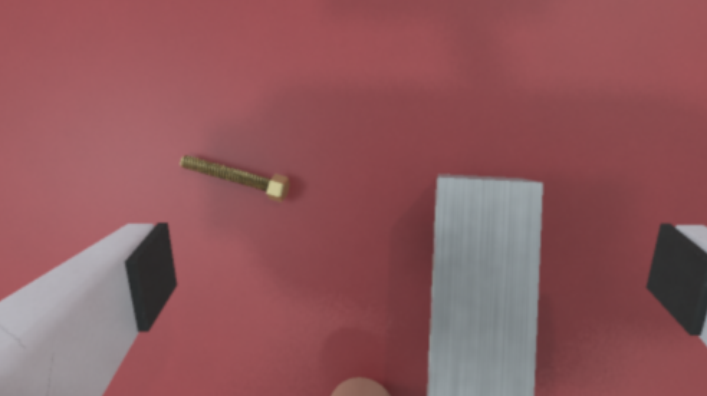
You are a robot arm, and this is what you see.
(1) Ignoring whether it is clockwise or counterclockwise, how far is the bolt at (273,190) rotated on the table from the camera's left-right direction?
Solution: About 15°.
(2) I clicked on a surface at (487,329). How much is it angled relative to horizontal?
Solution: About 0°.
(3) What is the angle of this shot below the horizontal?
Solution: About 79°.
